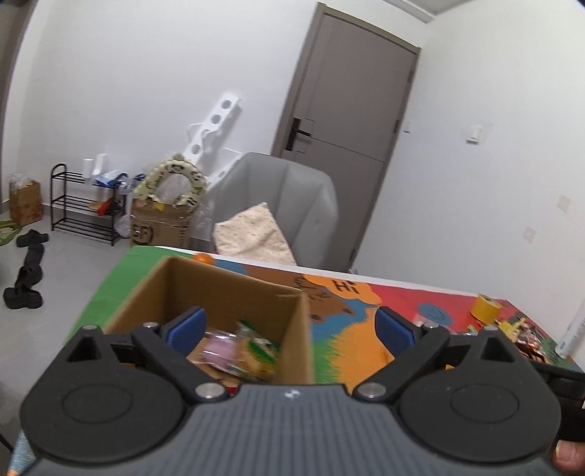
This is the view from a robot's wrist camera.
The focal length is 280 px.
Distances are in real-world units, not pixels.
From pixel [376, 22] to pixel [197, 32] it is 130 cm.
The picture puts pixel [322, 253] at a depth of 104 cm.
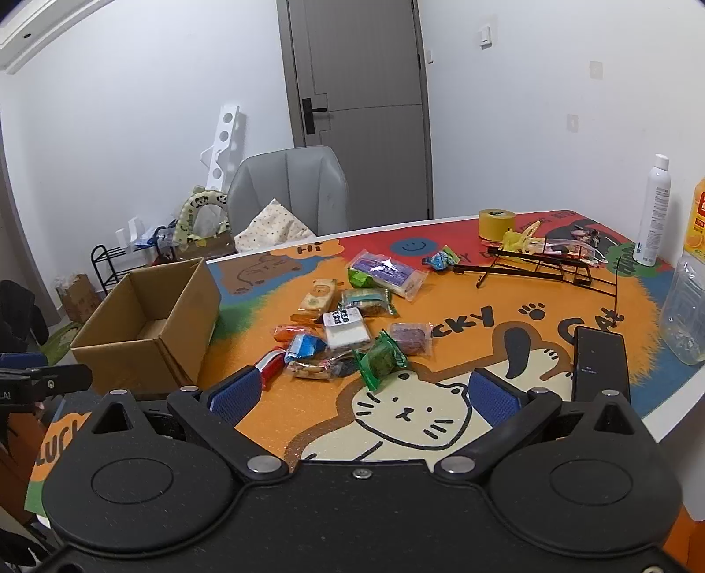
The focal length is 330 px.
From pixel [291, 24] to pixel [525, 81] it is 147 cm.
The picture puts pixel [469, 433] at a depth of 28 cm.
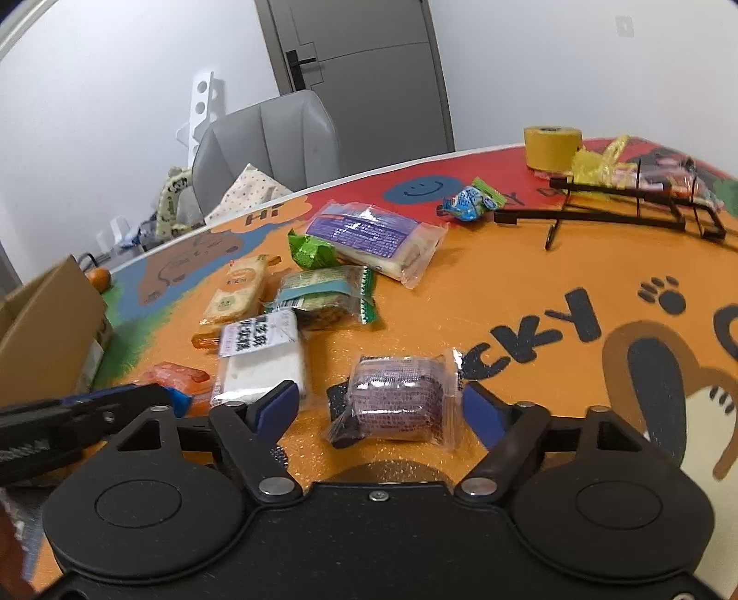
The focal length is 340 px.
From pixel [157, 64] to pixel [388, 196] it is 189 cm.
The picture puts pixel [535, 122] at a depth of 97 cm.
